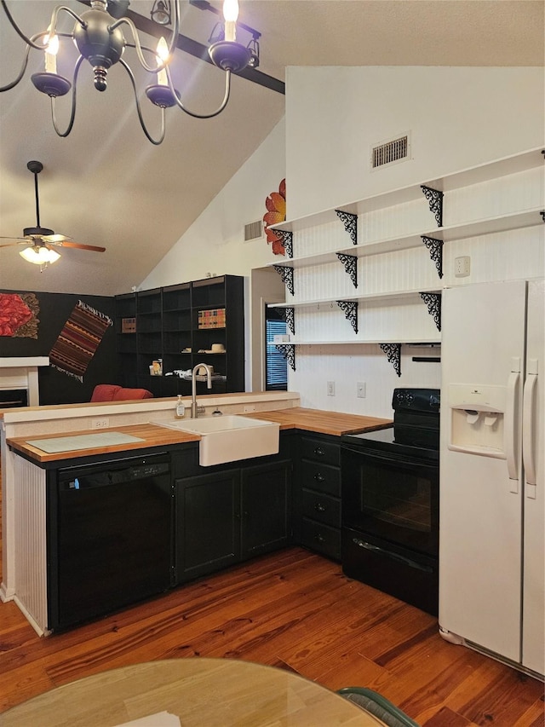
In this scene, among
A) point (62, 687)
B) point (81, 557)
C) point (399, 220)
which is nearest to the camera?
point (62, 687)

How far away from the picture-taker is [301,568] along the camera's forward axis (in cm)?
311

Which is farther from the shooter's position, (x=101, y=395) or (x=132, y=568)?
(x=101, y=395)

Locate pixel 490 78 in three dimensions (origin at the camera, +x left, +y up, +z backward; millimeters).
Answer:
(-1205, 1575, -2785)

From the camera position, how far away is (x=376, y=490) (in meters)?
2.77

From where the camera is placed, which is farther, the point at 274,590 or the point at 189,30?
the point at 189,30

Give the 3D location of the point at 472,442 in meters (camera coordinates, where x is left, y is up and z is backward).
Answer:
(-0.90, -0.36, -2.28)

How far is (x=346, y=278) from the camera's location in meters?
3.68

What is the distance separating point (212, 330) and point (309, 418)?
271 centimetres

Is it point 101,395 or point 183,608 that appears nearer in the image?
point 183,608

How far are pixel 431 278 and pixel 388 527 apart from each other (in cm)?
151

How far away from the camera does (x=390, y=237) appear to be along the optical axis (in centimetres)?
324

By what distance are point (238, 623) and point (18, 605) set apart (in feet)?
3.93

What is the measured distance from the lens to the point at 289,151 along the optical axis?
4.07m

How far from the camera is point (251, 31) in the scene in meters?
3.38

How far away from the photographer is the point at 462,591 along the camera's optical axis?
2.28 meters

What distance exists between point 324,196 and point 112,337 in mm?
4924

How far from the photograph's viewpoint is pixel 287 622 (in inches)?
98.5

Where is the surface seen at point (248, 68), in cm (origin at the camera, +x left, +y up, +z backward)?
(20, 238, -405)

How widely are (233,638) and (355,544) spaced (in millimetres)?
887

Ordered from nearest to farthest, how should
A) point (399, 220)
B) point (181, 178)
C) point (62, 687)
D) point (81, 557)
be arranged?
1. point (62, 687)
2. point (81, 557)
3. point (399, 220)
4. point (181, 178)

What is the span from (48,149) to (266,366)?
3119mm

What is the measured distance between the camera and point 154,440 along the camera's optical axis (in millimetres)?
2689
